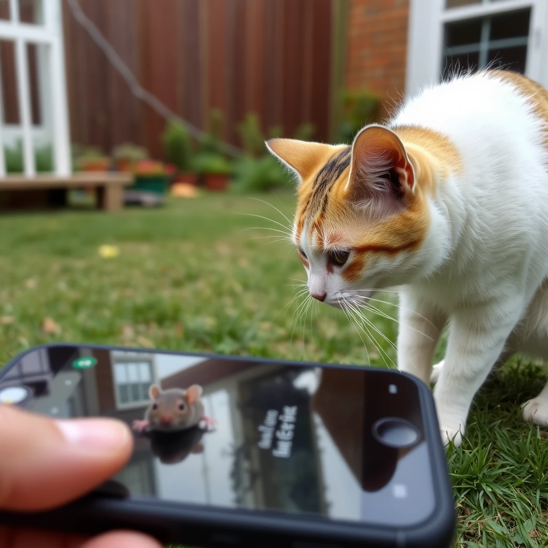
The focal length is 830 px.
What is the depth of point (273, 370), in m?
1.215
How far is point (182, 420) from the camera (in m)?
1.098
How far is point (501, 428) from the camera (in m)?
1.310
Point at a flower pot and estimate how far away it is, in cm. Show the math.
Position in the image: (151, 183)
Edges: (133, 183), (167, 183)
Apparent span = 167 - 133 = 34 px
Physical span: about 20.0 cm
Distance from the camera = focal length * physical span / apparent span = 830 * 20.0 / 34 = 488.2 cm
